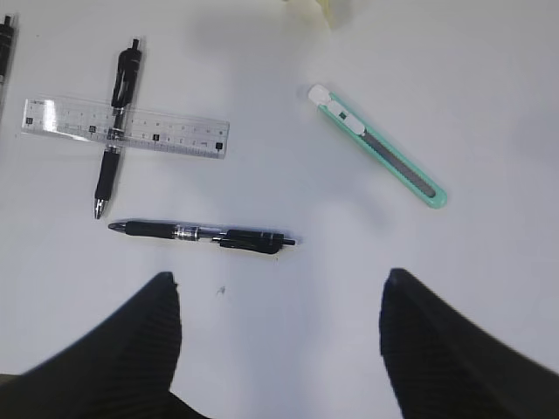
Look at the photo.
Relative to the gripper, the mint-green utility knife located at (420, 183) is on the right.
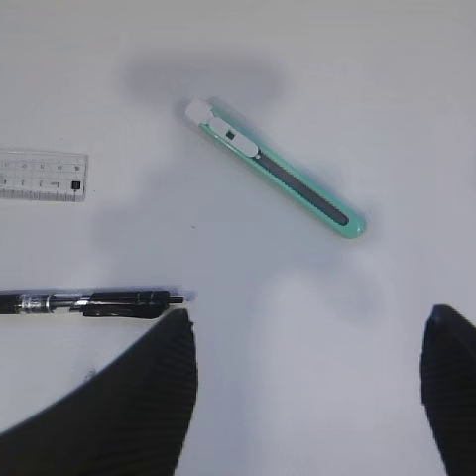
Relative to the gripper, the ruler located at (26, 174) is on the left.
